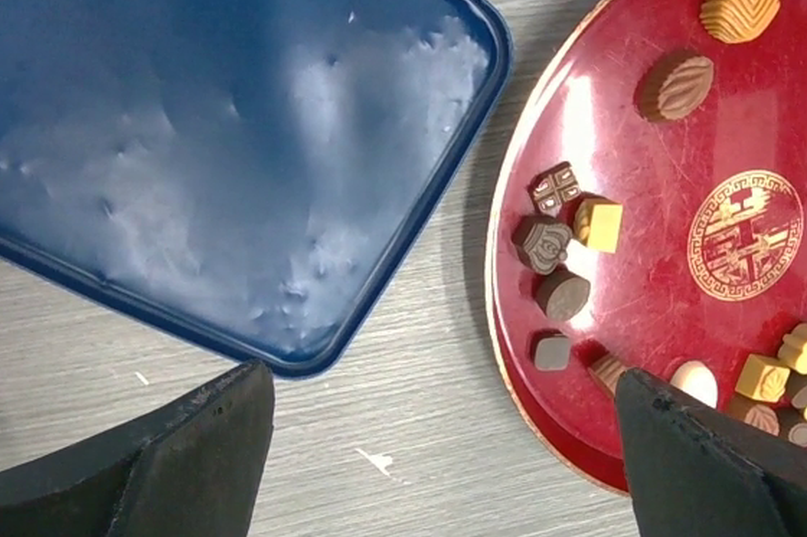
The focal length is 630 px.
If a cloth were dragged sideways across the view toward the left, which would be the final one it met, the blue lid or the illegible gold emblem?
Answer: the blue lid
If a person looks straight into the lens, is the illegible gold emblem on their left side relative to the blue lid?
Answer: yes
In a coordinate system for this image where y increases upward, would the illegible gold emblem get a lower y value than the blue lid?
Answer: yes
